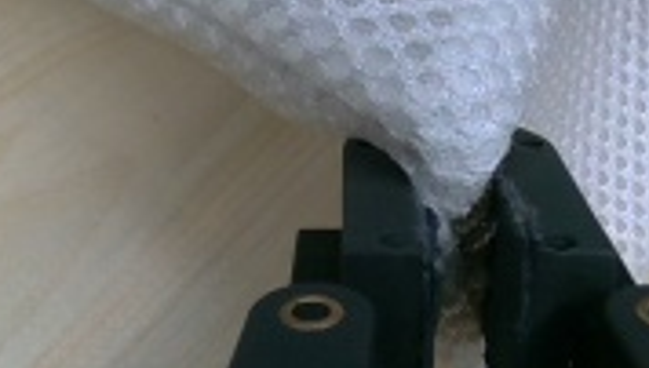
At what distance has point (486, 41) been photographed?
99 mm

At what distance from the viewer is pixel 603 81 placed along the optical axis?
0.149m

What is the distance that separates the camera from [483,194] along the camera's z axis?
3.75 inches

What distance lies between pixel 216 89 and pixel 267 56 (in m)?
0.060

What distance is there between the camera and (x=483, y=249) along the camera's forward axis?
9.6 cm

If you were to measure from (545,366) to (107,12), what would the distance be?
0.437 ft

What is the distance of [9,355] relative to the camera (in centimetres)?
14.2

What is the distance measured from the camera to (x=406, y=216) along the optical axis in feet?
0.280

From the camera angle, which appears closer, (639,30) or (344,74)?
(344,74)

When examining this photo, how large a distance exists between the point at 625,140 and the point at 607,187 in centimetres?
1.1

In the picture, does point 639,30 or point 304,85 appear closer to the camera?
point 304,85

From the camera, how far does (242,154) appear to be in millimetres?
162

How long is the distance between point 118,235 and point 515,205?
90 millimetres

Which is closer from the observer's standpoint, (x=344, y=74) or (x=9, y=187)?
(x=344, y=74)

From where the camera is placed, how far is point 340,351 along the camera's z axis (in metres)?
0.068

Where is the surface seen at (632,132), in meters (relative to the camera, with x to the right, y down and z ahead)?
(0.059, -0.010, 0.149)

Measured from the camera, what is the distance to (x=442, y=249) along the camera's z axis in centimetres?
9.6

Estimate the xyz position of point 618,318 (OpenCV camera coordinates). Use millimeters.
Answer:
(26, 12, 70)

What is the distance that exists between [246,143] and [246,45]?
0.170 ft

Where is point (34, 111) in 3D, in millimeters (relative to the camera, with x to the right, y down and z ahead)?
(-59, -15, 164)

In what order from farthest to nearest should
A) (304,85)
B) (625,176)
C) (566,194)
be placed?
(625,176) → (304,85) → (566,194)

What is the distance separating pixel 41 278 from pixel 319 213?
0.052 meters

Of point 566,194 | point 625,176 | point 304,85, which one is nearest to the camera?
point 566,194
